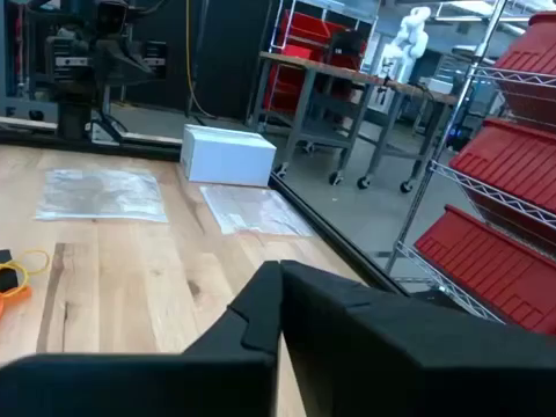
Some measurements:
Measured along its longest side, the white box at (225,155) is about 0.167 m.
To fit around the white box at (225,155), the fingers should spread 0.102 m.
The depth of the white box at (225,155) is 0.669 m.
